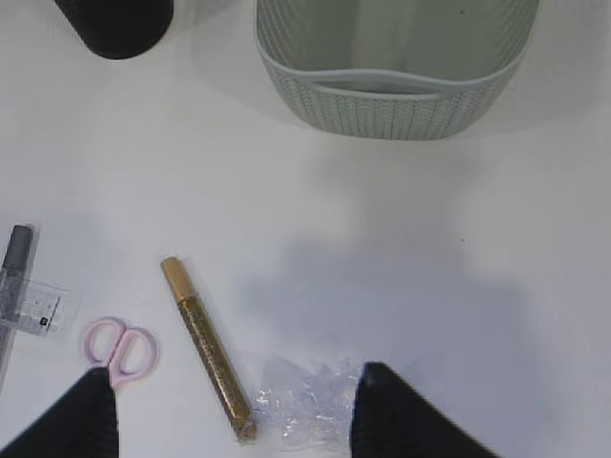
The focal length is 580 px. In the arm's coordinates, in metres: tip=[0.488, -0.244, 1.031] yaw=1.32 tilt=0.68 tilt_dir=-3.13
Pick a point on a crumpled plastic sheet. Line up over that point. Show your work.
Crumpled plastic sheet: pixel (310, 406)
Spot straight below the gripper: (306, 386)
Error right in the image ≈ 0.002 m
Error up in the image ≈ -0.012 m
Image right, in the arm's axes = (cos(yaw), sin(yaw)) = (cos(1.32), sin(1.32)) = (0.248, 0.969)
Image up, in the arm's axes = (-sin(yaw), cos(yaw)) = (-0.969, 0.248)
Move = error right * image right + error up * image up = 0.002 * (0.248, 0.969) + (-0.012) * (-0.969, 0.248) = (0.012, -0.001) m
New position = tip + move = (0.488, -0.244) + (0.012, -0.001) = (0.500, -0.245) m
Length of the move = sqrt(0.012^2 + (-0.001)^2) = 0.012 m
Lined up already (within 0.02 m)? 0.012 < 0.02, so yes
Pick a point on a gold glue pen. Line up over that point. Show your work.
Gold glue pen: pixel (206, 349)
Spot straight below the gripper: (306, 386)
Error right in the image ≈ -0.062 m
Error up in the image ≈ 0.023 m
Image right, in the arm's axes = (cos(yaw), sin(yaw)) = (cos(1.32), sin(1.32)) = (0.248, 0.969)
Image up, in the arm's axes = (-sin(yaw), cos(yaw)) = (-0.969, 0.248)
Move = error right * image right + error up * image up = -0.062 * (0.248, 0.969) + 0.023 * (-0.969, 0.248) = (-0.038, -0.054) m
New position = tip + move = (0.488, -0.244) + (-0.038, -0.054) = (0.450, -0.298) m
Length of the move = sqrt((-0.038)^2 + (-0.054)^2) = 0.066 m
Lined up already (within 0.02 m)? 0.066 >= 0.02, so no
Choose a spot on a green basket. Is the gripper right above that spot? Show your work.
Green basket: pixel (394, 53)
Spot straight below the gripper: (306, 386)
Error right in the image ≈ 0.069 m
Error up in the image ≈ 0.224 m
Image right, in the arm's axes = (cos(yaw), sin(yaw)) = (cos(1.32), sin(1.32)) = (0.248, 0.969)
Image up, in the arm's axes = (-sin(yaw), cos(yaw)) = (-0.969, 0.248)
Move = error right * image right + error up * image up = 0.069 * (0.248, 0.969) + 0.224 * (-0.969, 0.248) = (-0.200, 0.122) m
New position = tip + move = (0.488, -0.244) + (-0.200, 0.122) = (0.288, -0.122) m
Length of the move = sqrt((-0.200)^2 + 0.122^2) = 0.234 m
Lined up (within 0.02 m)? 0.234 >= 0.02, so no
